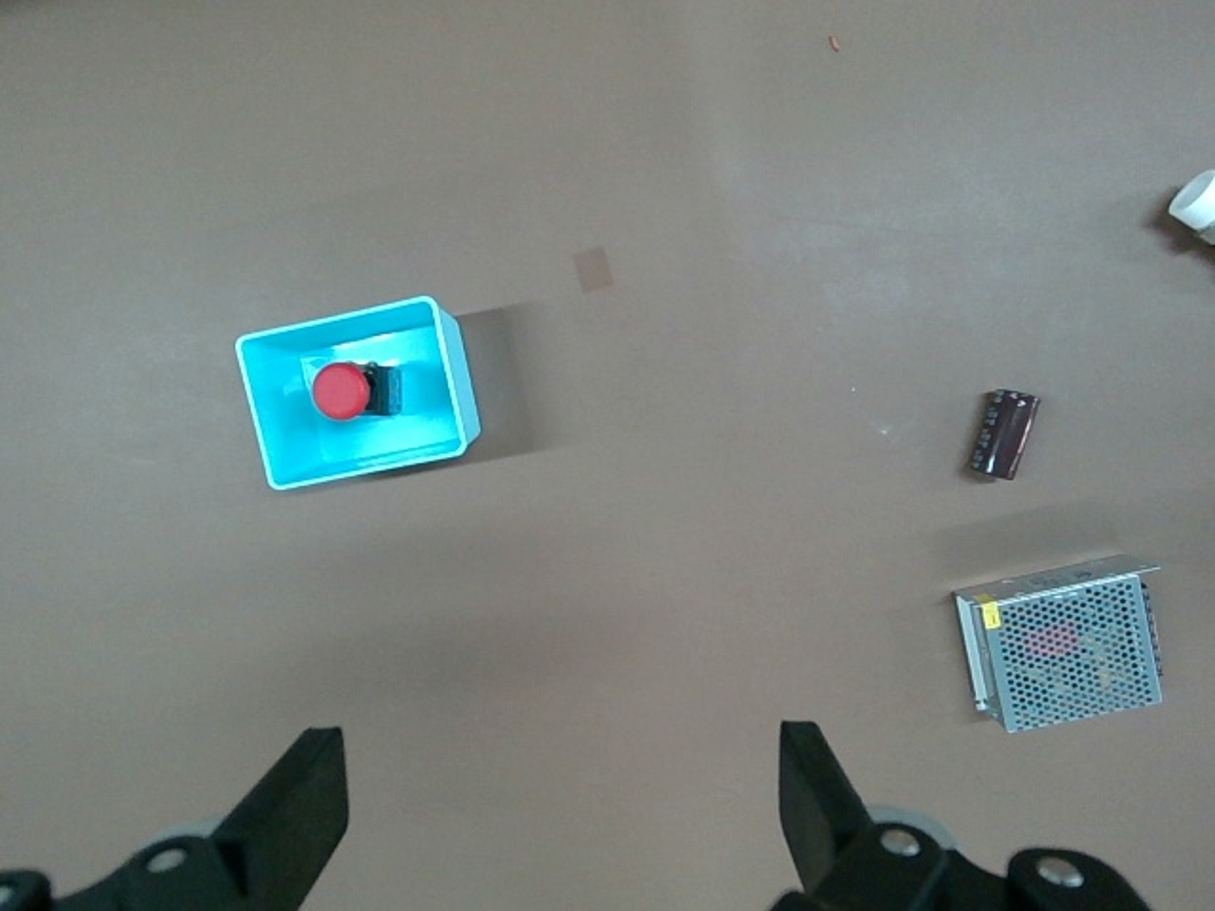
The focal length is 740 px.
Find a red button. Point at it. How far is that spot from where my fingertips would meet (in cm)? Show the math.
Where the fingertips would meet: at (567, 741), depth ≈ 16.4 cm
Red button: at (338, 388), depth ≈ 48.9 cm
Ahead = object depth − fingertip depth = 48.9 − 16.4 = 32.5 cm
Right of the fingertips ≈ -17.2 cm
Down from the fingertips ≈ -11.3 cm
Distance = √(ahead² + right² + down²) = √(32.5² + (-17.2)² + (-11.3)²) = 38.5 cm
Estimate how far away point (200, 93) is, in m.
0.550
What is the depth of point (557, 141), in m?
0.536
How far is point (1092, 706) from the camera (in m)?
0.523
